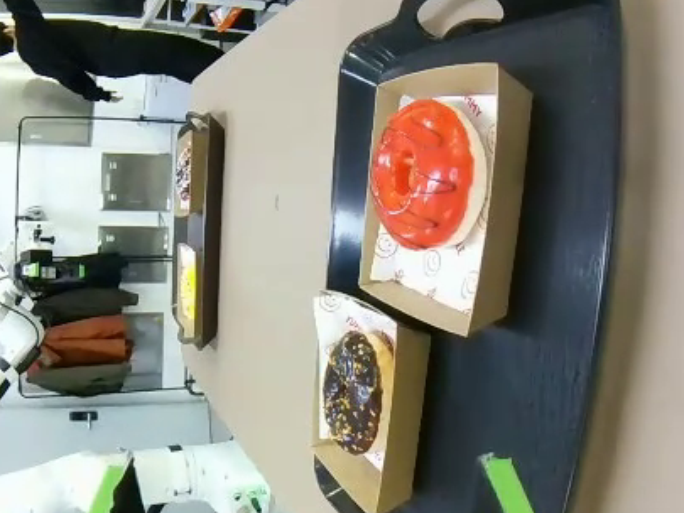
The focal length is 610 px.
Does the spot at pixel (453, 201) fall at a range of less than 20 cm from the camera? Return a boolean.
False

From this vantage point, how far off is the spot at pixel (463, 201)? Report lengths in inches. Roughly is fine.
That's 13 in.

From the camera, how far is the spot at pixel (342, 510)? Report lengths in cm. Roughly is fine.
48 cm, roughly.

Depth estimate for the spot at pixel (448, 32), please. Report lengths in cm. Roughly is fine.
About 39 cm.

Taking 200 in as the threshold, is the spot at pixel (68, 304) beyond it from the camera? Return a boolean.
False

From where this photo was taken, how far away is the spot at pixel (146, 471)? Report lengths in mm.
1061 mm, roughly.

